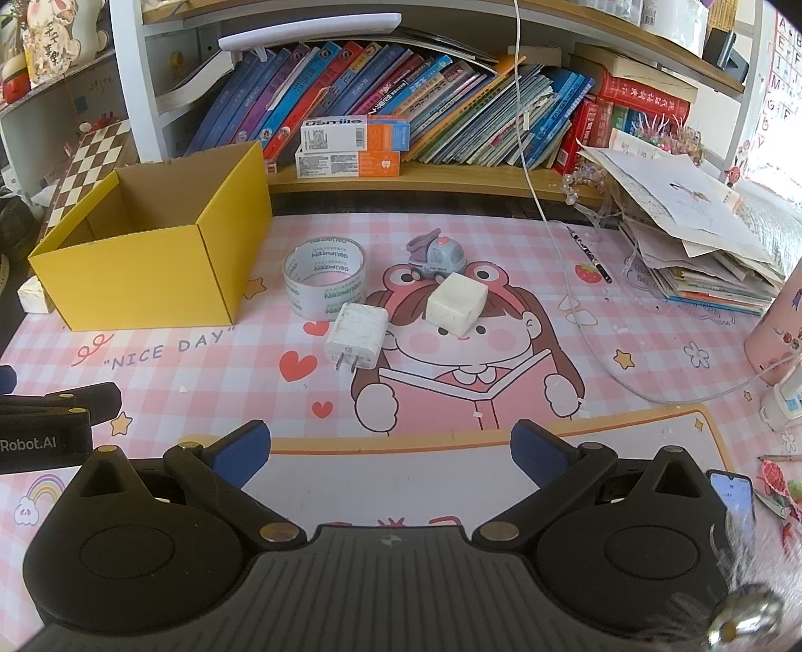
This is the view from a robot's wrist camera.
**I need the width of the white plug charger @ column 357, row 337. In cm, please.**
Probably around 4.7 cm.

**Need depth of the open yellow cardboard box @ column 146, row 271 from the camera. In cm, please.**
Its depth is about 29.3 cm.

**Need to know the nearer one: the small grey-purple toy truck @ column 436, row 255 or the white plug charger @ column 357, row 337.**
I'd say the white plug charger.

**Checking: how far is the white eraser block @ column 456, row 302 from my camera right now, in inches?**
Looks like 13.4 in.

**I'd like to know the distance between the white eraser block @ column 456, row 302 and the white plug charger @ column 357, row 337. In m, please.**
Around 0.099 m.

